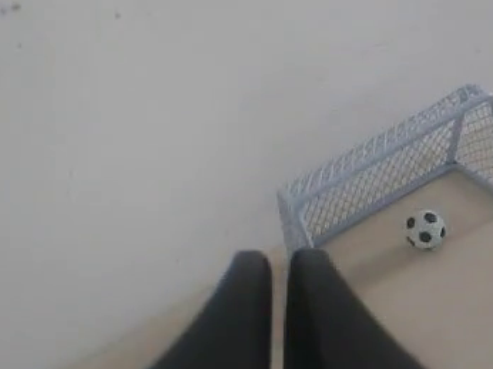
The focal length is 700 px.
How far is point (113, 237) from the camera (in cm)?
62.1
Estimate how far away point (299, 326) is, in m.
0.095
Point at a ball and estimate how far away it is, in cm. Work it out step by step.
Position in the image: (426, 228)
Edges: (405, 230), (446, 230)
Apparent span = 446 - 405 = 41 px
Real span ≈ 3.8 cm
Depth = focal length * real span / apparent span = 700 * 3.8 / 41 = 64.9 cm
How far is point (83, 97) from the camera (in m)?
0.560
